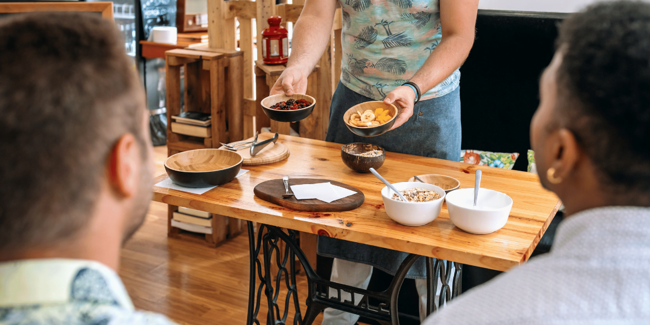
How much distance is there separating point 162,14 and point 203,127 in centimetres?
207

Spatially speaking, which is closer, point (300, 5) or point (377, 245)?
point (377, 245)

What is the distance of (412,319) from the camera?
94.9 inches

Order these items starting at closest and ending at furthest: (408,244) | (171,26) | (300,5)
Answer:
(408,244) → (300,5) → (171,26)

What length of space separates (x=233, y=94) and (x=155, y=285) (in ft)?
3.67

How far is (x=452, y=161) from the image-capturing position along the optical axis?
6.45ft

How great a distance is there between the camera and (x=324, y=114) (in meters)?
3.11

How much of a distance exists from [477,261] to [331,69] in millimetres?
1907

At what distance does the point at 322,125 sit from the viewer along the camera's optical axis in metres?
3.08

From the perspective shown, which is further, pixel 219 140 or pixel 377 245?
pixel 219 140

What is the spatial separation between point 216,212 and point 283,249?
4.80 feet

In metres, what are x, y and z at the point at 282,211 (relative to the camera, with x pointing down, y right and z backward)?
(0.13, -0.12, -1.53)

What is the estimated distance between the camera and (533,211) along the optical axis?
5.05ft

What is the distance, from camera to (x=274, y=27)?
2.92 meters

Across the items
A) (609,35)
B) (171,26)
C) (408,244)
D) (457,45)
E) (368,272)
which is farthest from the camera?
(171,26)

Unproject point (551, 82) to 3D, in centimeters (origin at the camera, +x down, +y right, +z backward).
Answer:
(-11, 32, -79)

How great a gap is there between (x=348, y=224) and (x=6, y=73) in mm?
976

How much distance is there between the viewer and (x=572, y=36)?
710 millimetres

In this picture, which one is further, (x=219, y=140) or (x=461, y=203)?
(x=219, y=140)

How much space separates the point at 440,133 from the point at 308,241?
112 centimetres

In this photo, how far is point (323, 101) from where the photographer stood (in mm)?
3090

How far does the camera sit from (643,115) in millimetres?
637

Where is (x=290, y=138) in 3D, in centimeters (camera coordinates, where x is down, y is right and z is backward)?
(-9, -13, -216)
